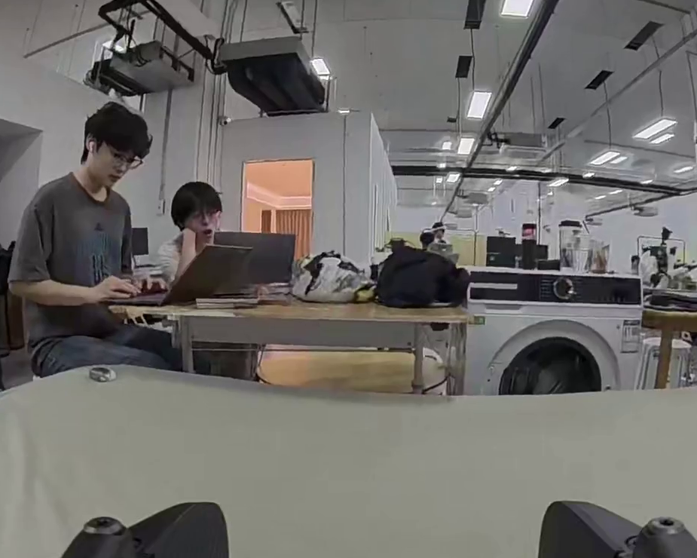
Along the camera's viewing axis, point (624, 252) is 669 centimetres out.
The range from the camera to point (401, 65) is 749 centimetres.
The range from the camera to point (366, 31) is 691 centimetres.
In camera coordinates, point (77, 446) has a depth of 54 centimetres.
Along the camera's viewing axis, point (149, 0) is 347 centimetres out.
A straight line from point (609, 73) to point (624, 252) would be 375 centimetres long.
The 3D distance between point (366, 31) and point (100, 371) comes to 765 centimetres.
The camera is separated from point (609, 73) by 704 centimetres.
